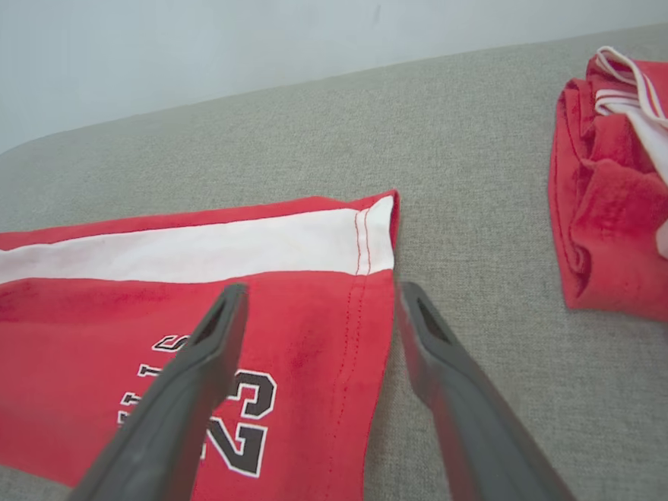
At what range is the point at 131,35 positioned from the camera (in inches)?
20.93

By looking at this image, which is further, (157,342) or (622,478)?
(157,342)

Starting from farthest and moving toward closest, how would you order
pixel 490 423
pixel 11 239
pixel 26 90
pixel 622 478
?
1. pixel 26 90
2. pixel 11 239
3. pixel 622 478
4. pixel 490 423

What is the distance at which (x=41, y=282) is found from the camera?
0.663 feet

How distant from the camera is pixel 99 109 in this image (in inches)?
25.48

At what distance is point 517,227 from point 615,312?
0.053 metres

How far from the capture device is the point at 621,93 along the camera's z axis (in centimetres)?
18.5

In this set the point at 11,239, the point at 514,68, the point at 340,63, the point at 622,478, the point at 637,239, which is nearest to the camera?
the point at 622,478

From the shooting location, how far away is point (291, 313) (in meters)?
0.148

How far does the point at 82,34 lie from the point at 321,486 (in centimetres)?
69.8

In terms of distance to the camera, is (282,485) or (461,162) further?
(461,162)

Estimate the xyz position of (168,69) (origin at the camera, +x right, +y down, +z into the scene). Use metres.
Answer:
(-0.256, -0.279, 0.565)

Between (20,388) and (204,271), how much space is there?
10.0 centimetres

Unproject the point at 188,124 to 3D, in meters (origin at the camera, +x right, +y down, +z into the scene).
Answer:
(-0.141, -0.122, 0.355)

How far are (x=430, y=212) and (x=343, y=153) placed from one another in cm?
8.2

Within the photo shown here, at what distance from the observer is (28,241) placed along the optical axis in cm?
22.6

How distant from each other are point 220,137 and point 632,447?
1.041ft

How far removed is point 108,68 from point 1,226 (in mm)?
376

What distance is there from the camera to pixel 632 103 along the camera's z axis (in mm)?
177

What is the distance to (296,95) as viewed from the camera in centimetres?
33.1

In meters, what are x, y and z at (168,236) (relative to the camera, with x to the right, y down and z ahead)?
(-0.093, -0.008, 0.206)

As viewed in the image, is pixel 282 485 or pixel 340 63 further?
pixel 340 63

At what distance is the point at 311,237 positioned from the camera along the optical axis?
174mm
